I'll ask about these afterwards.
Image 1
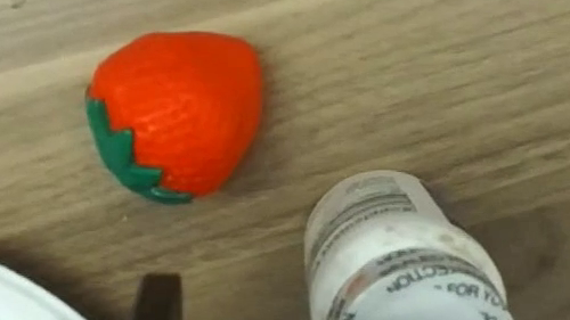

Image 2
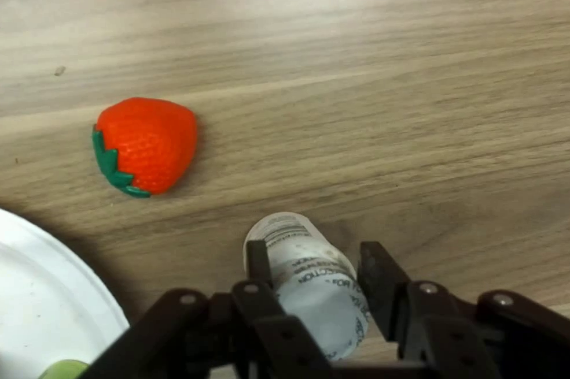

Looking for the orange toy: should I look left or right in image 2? left
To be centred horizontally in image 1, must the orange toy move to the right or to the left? right
